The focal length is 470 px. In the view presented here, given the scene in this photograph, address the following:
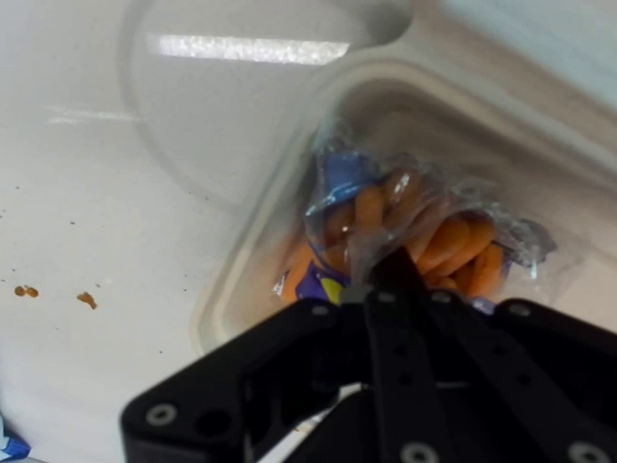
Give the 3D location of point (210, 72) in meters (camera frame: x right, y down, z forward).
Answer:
(-0.038, -0.061, 0.182)

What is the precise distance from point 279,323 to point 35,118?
175mm

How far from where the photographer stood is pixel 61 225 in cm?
25.1

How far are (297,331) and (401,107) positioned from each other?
0.321 feet

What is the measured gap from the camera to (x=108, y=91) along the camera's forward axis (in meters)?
0.198

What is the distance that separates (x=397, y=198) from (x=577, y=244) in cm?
7.3

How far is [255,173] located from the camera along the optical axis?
0.201 m

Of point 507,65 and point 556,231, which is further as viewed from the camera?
point 556,231

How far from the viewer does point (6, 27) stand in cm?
19.5

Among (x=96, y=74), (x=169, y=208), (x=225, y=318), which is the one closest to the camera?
(x=96, y=74)

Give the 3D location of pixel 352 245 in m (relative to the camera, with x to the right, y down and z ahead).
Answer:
(0.015, 0.005, 0.166)

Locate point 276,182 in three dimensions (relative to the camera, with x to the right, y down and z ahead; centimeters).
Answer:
(-1.4, -2.1, 20.1)

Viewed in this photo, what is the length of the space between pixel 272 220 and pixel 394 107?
7.4 centimetres

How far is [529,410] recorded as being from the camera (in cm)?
7.9

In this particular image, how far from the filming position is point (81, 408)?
35.2 centimetres

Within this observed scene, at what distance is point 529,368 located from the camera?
0.092 metres

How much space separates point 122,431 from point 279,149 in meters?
0.133

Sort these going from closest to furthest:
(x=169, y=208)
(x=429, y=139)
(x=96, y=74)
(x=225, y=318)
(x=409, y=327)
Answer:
(x=409, y=327) → (x=429, y=139) → (x=96, y=74) → (x=169, y=208) → (x=225, y=318)

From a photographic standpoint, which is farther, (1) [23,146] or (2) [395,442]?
(1) [23,146]

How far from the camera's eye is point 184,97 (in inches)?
7.49

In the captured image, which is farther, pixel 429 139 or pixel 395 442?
pixel 429 139

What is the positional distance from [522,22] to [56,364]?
13.49 inches

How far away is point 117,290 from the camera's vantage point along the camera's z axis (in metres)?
0.267
